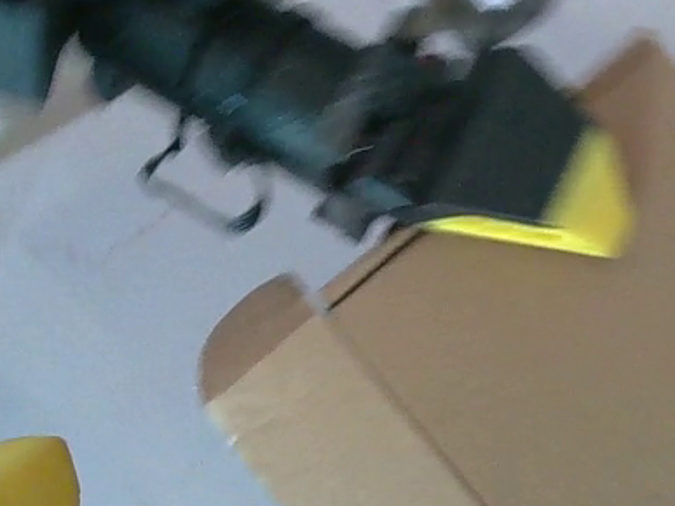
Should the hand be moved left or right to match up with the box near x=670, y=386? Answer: right
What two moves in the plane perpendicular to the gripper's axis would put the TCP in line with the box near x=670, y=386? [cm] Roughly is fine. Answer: 8 right; 7 down
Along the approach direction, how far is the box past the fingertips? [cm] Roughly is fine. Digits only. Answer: 11
